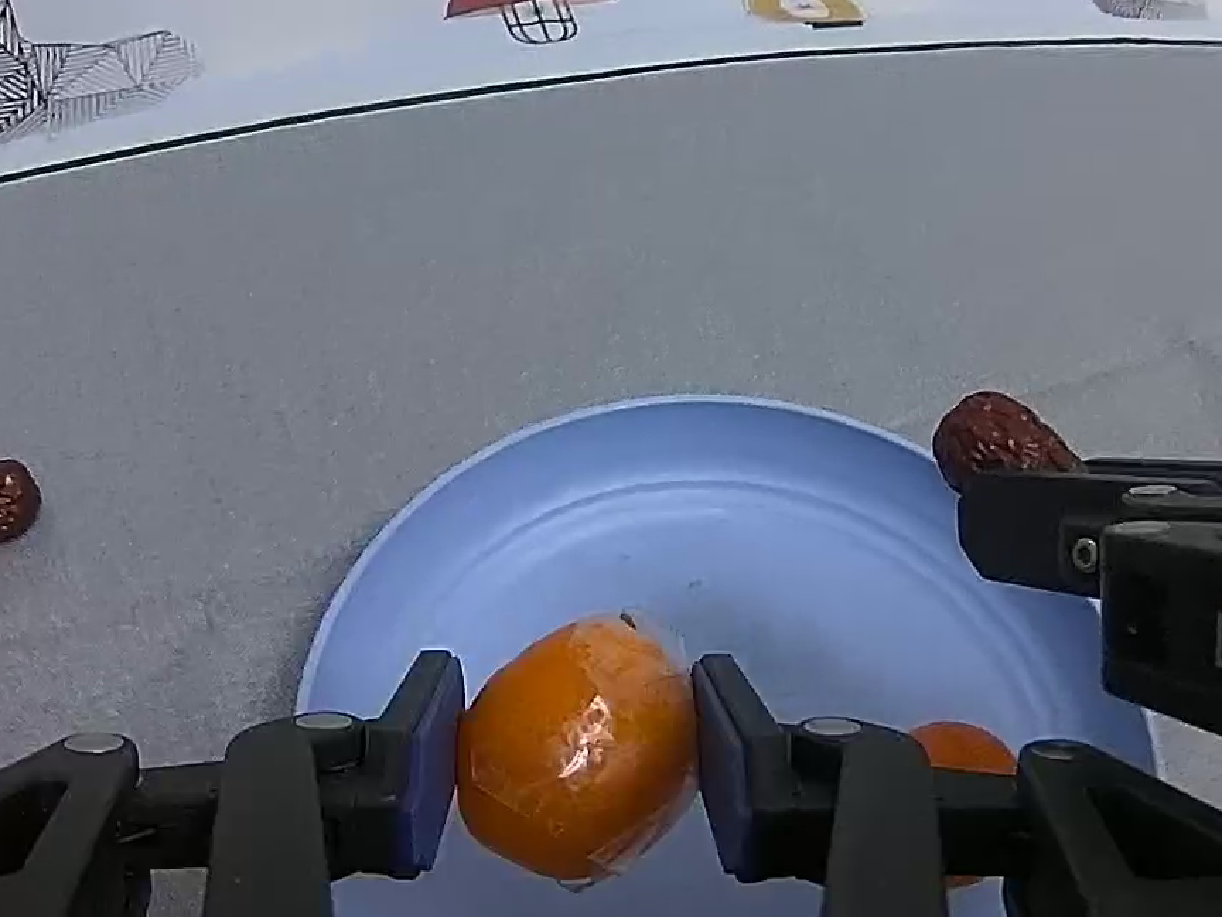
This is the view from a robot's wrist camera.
Answer right or left: where is the blue plate near x=782, y=539 relative to the orange fruit near x=579, y=737 in the photo? right
Is the orange fruit near x=579, y=737 narrow enough to fit between fingers that open to 0.066 meters? Yes
Depth from the camera, the blue plate near x=782, y=539 as reference: is the orange fruit near x=579, y=737 farther or closer? closer
